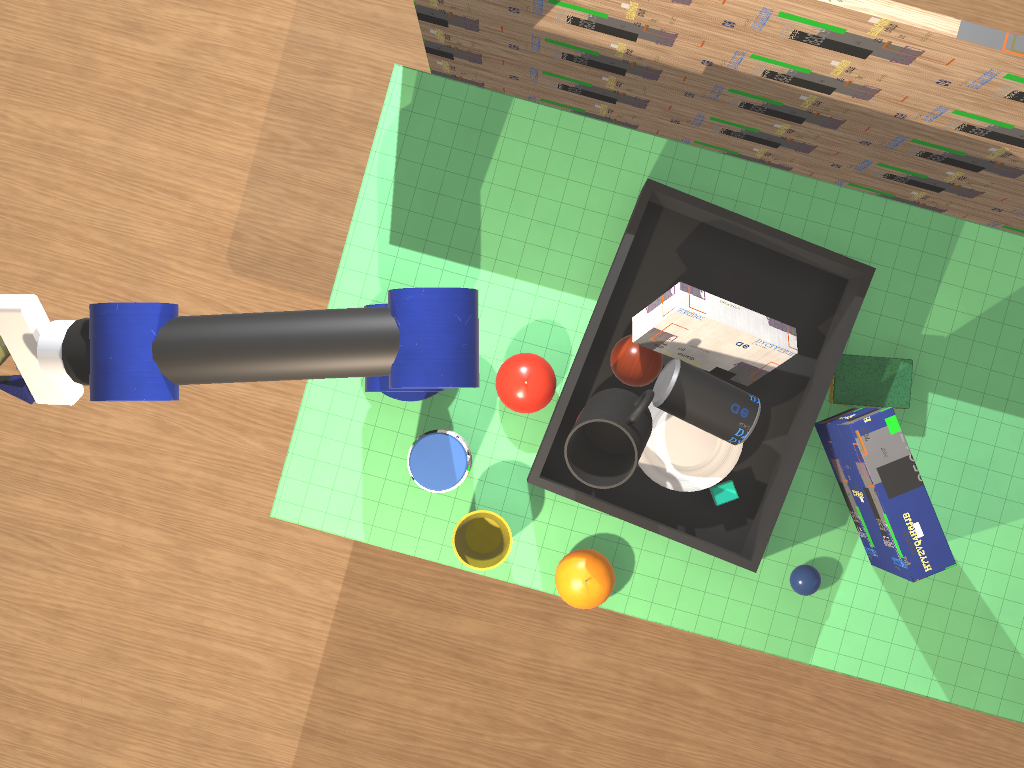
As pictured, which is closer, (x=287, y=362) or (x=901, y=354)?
(x=287, y=362)

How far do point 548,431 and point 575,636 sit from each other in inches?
42.54

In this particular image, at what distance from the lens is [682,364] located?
2.44m

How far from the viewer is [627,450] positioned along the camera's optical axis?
248.4 centimetres

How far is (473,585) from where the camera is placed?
3.46 metres

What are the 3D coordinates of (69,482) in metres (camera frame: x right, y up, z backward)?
(-0.764, -0.170, -3.459)

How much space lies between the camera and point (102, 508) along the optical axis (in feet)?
11.35

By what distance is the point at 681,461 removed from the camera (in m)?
2.53

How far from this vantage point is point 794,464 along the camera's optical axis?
2.44m

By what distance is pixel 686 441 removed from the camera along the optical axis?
253.0 cm

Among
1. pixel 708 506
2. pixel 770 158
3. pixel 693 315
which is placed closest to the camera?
pixel 693 315

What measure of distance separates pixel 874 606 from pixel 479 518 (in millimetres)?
517

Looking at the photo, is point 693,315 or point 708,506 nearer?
point 693,315

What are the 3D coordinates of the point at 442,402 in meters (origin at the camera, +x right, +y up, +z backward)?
(-0.089, -0.024, -2.565)

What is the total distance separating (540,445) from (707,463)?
0.21m

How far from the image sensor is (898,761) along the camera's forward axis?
3450mm

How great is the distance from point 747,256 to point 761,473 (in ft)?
0.91
